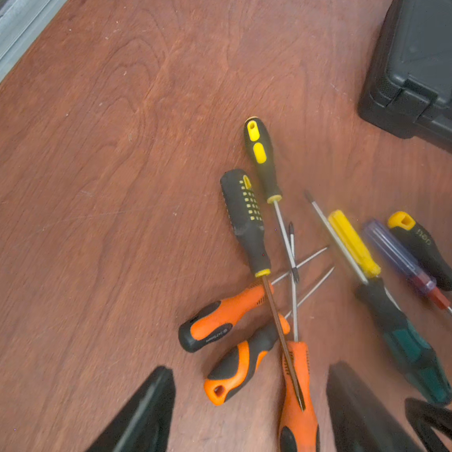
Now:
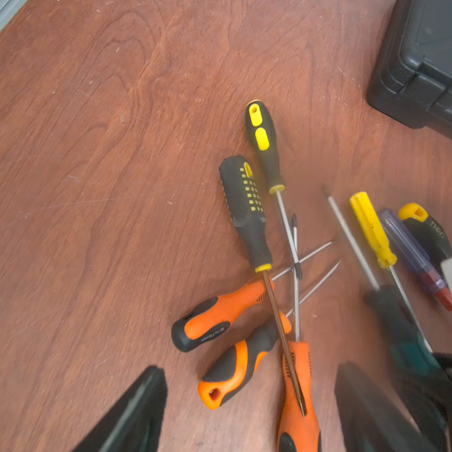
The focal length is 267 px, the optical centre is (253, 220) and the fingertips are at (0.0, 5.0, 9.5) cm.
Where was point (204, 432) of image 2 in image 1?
[210, 427]
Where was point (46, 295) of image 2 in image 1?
[62, 302]
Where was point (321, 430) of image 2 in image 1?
[319, 424]
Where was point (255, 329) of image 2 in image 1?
[256, 330]
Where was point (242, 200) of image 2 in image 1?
[242, 210]
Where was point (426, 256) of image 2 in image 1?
[415, 261]
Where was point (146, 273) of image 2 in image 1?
[154, 280]
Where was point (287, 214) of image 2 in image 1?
[284, 222]
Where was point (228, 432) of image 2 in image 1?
[232, 428]
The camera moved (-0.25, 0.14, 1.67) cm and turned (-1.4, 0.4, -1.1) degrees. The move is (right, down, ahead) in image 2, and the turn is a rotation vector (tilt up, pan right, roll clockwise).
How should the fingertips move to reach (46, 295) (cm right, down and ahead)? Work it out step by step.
Match in image 1: (62, 302)
Lens distortion: small
With the camera's turn undone = (62, 302) rotated by (1.4, -0.4, 1.1) degrees = (59, 292)
Shift in x = 59 − 46 = 13 px
Pixels from centre = 59 − 253 = -194 px
Depth = (focal length × move right − pixels from centre × move ahead) ÷ shift = (267 × (-0.25) − (-194) × 1.67) ÷ 13 = (-66.75 − (-323.98)) ÷ 13 = 257.23 ÷ 13 = 19.8 cm
Right of the camera ≈ -15.4 cm
Down from the camera ≈ 5.2 cm
Offset = (right, down, depth) − fingertips = (-15.4, 5.2, 19.8) − (0.0, 5.0, 9.5) = (-15.4, 0.2, 10.3) cm
Would the fingertips close on that exact spot? no
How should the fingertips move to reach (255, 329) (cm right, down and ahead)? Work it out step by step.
Match in image 1: (256, 330)
Lens distortion: small
With the camera's turn undone = (256, 330) rotated by (1.4, -0.4, 1.1) degrees = (252, 322)
Shift in y = 322 − 329 = -7 px, too small to triangulate
Depth by eye ≈ 20.4 cm
Right of the camera ≈ 0.1 cm
Down from the camera ≈ 7.8 cm
Offset = (right, down, depth) − fingertips = (0.1, 7.8, 20.4) − (0.0, 5.0, 9.5) = (0.1, 2.8, 10.9) cm
Would the fingertips close on that exact spot? no
